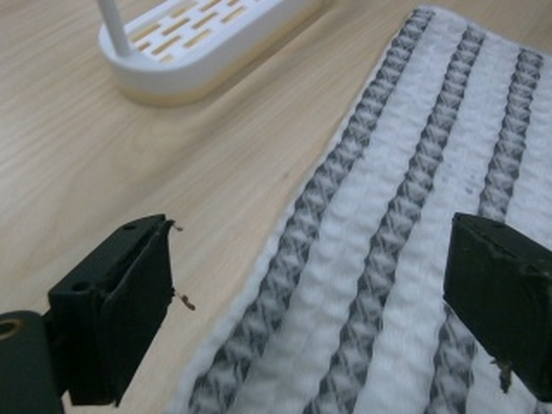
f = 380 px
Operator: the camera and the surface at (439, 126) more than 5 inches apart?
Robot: yep
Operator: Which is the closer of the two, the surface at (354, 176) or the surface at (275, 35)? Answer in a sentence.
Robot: Between the surface at (354, 176) and the surface at (275, 35), the one that comes first in depth is the surface at (354, 176).
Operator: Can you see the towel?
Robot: yep
